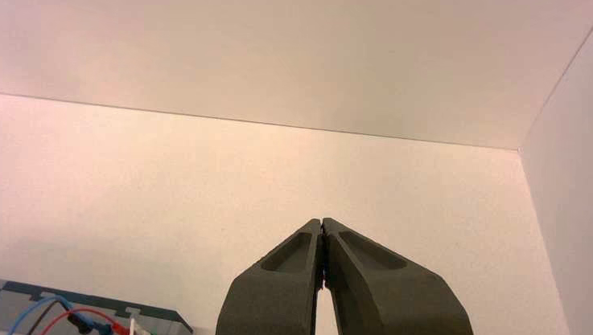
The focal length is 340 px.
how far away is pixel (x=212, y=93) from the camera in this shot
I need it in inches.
about 25.2 in

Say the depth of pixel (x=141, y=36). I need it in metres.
about 0.583 m

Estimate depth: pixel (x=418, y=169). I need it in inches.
about 22.7 in

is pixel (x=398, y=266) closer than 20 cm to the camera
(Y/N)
Y

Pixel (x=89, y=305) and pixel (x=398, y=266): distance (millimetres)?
about 382 mm

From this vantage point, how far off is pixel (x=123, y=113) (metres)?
about 0.692 m

